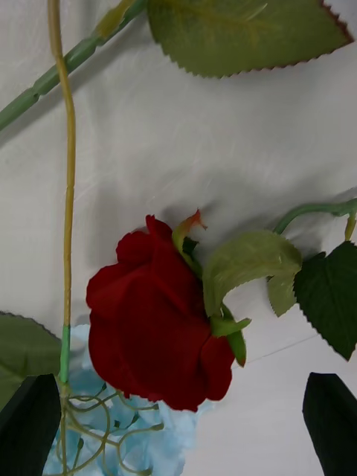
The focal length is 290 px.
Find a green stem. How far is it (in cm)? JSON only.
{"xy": [338, 210], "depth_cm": 15.2}
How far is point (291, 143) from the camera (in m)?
0.14
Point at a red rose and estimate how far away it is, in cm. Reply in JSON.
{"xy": [149, 321], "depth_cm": 12.2}
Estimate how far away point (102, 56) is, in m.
0.12
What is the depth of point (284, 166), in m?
0.14
